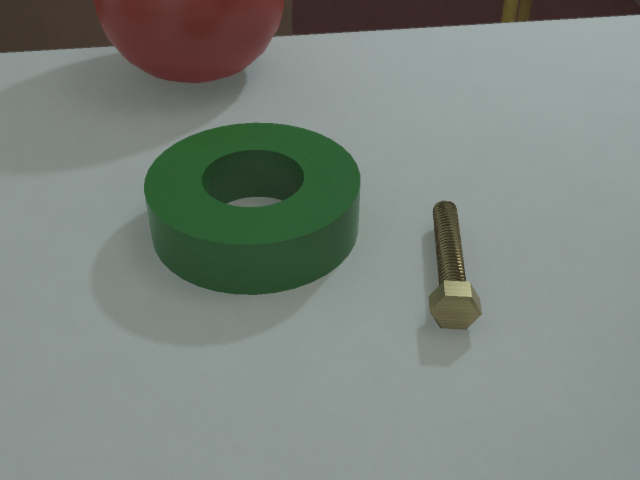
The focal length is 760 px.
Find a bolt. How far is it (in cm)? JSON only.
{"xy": [453, 288], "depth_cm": 20.7}
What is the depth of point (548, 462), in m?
0.18
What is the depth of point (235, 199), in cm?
26.0
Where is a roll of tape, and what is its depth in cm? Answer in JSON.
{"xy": [253, 235], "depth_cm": 21.5}
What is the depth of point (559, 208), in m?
0.26
